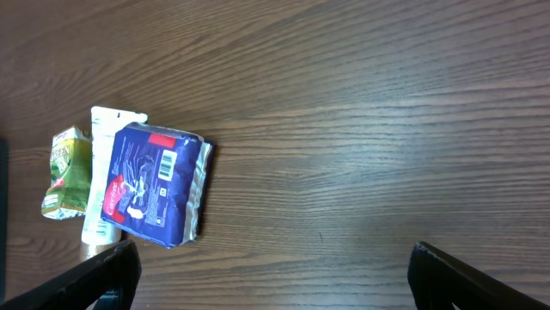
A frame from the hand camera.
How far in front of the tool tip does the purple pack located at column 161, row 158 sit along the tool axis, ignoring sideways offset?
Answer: 21.3 centimeters.
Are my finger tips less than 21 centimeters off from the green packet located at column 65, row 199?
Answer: Nope.
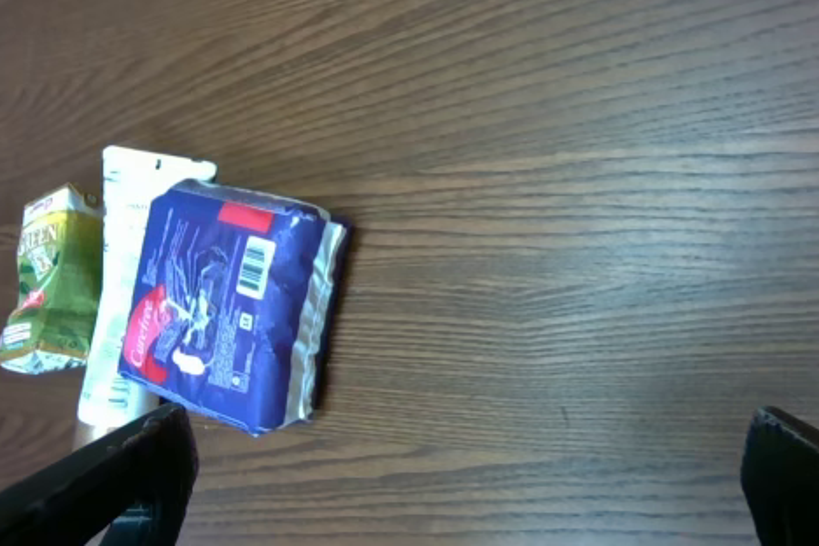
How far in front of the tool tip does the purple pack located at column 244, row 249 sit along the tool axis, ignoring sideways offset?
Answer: 21.3 centimeters.
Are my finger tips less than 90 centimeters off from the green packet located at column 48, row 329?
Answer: Yep.
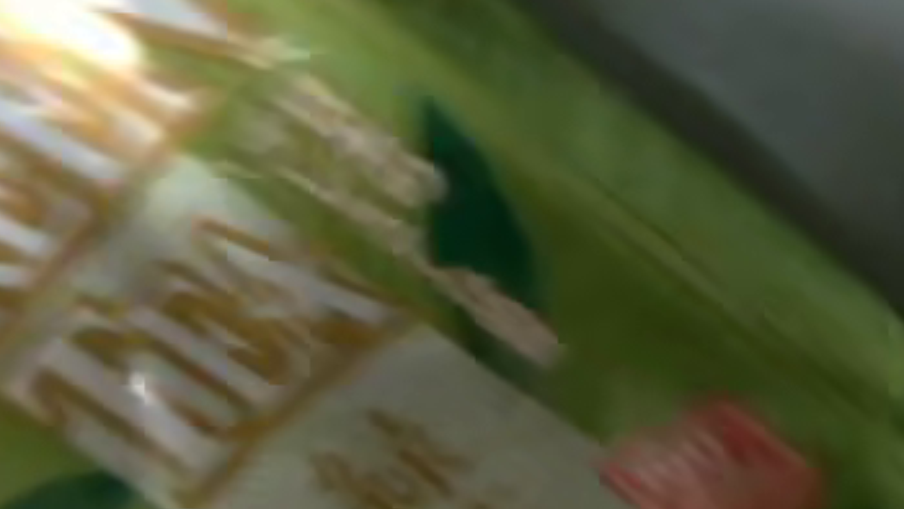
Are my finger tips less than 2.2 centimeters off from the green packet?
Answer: Nope.
